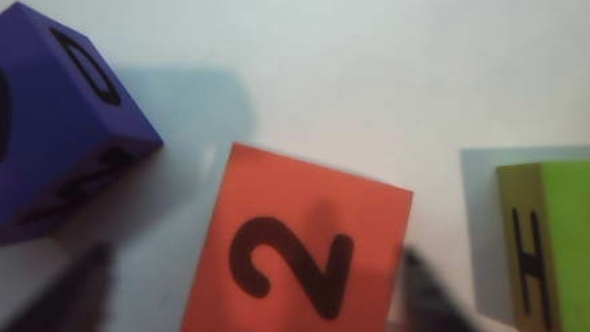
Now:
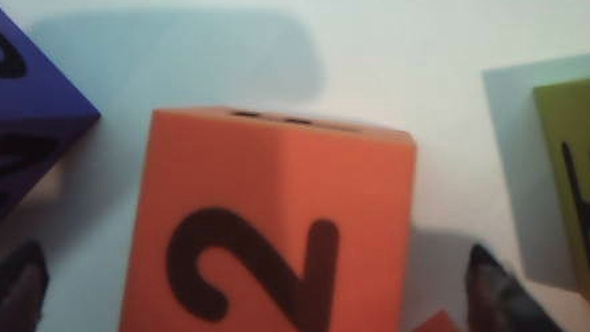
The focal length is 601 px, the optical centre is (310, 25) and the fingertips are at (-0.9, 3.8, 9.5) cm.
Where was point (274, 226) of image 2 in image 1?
[309, 235]
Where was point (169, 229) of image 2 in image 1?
[234, 228]
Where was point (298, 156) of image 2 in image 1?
[329, 189]
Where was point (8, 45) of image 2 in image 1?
[108, 81]
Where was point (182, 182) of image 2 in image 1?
[248, 196]
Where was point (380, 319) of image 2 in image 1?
[375, 311]
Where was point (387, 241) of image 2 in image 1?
[386, 257]
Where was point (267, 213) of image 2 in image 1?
[304, 225]
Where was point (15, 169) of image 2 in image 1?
[102, 175]
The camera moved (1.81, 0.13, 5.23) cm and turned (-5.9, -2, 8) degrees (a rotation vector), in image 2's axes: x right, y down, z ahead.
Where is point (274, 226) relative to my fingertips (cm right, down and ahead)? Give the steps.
Match in image 1: (309, 235)
Lens distortion: small
Without the rotation = (309, 235) rotated by (5.9, 2, -8) degrees = (354, 165)
Disparity in x = 354 − 274 = 80 px
Pixels from centre = 354 − 310 = 44 px
Depth = (focal length × move right − pixels from centre × move ahead) / disparity = (601 × 1.81 − 44 × 5.23) / 80 = (1087.81 − 230.12) / 80 = 857.69 / 80 = 10.7 cm
Right of the camera = (x − centre x) × depth / focal length = (274 − 310) × 10.7 / 601 = -0.6 cm
Down from the camera = (y − centre y) × depth / focal length = (226 − 25) × 10.7 / 601 = 3.6 cm
Offset = (right, down, depth) − fingertips = (-0.6, 3.6, 10.7) − (-0.9, 3.8, 9.5) = (0.3, -0.2, 1.2) cm
Would the fingertips close on that exact spot? maybe
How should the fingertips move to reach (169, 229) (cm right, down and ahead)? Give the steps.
Match in image 1: (234, 228)
Lens distortion: small
Without the rotation = (234, 228) rotated by (5.9, 2, -8) degrees = (281, 168)
Disparity in x = 281 − 169 = 112 px
Pixels from centre = 281 − 310 = -29 px
Depth = (focal length × move right − pixels from centre × move ahead) / disparity = (601 × 1.81 − (-29) × 5.23) / 112 = (1087.81 − (-151.67)) / 112 = 1239.48 / 112 = 11.1 cm
Right of the camera = (x − centre x) × depth / focal length = (169 − 310) × 11.1 / 601 = -2.6 cm
Down from the camera = (y − centre y) × depth / focal length = (229 − 25) × 11.1 / 601 = 3.8 cm
Offset = (right, down, depth) − fingertips = (-2.6, 3.8, 11.1) − (-0.9, 3.8, 9.5) = (-1.7, 0.0, 1.6) cm
Would the fingertips close on that exact spot? maybe
